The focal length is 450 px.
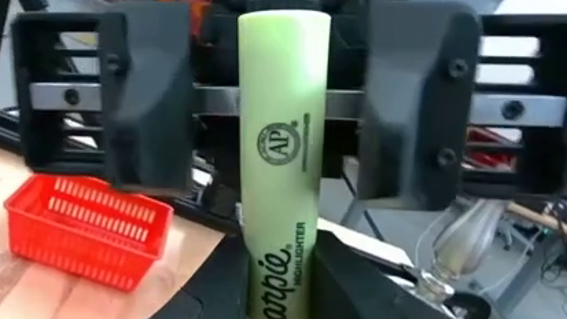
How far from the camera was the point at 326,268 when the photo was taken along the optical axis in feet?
0.278

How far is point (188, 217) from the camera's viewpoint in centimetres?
60.6

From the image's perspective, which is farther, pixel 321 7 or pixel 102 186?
pixel 102 186

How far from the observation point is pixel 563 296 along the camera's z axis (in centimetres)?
372.4

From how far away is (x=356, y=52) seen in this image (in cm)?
15.0

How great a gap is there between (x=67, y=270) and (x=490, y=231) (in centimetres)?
47.9

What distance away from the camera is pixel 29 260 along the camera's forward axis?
39.5 centimetres

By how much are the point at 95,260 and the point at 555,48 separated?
1.262 feet

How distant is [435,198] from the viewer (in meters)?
0.118

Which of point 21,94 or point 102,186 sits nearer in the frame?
point 21,94

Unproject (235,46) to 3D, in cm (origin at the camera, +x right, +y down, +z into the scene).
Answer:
(-1.7, -3.8, 15.1)

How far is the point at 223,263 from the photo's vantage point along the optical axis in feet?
0.276

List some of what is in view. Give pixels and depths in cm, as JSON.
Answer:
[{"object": "pale yellow-green highlighter marker", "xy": [280, 215], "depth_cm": 9.0}]

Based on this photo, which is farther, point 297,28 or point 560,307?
point 560,307

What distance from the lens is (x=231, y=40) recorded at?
5.95 inches

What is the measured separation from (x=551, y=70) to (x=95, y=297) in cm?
38.9

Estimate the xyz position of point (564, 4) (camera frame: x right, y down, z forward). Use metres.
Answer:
(0.272, -0.151, 0.475)

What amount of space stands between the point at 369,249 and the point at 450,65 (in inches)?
26.81
